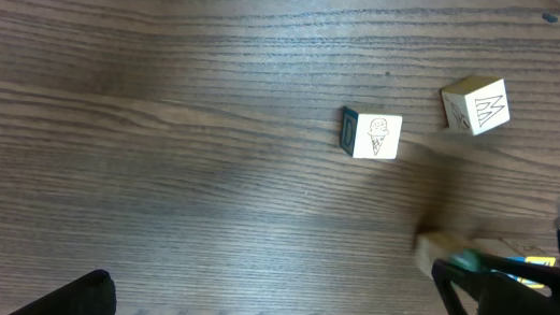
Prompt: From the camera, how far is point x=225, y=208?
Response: 25.6 centimeters

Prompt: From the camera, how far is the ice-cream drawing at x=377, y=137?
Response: 22.3 centimeters

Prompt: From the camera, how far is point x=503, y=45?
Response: 24.9 centimeters

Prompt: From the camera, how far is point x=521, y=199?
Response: 29.1 centimeters

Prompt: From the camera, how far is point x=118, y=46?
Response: 21.5 centimeters

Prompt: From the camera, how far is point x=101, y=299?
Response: 8.8 centimeters

